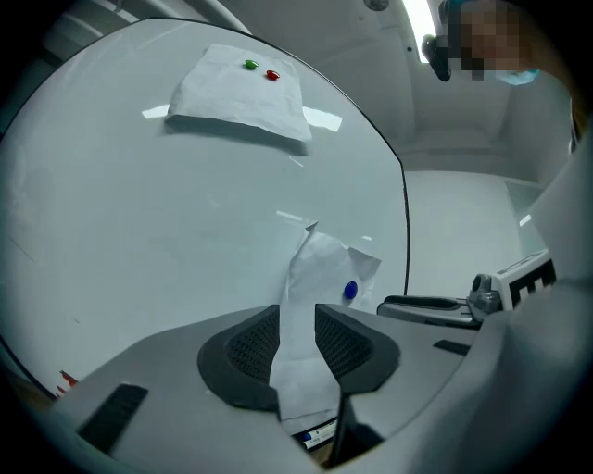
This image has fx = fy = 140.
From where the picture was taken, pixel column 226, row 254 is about 5.0 inches away.
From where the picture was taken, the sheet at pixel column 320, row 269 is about 7.2 inches away.
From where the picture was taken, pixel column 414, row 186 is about 48.9 inches away.
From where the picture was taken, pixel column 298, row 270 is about 6.5 inches away.
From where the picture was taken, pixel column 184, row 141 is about 4.4 inches away.
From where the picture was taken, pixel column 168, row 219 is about 4.0 inches away.
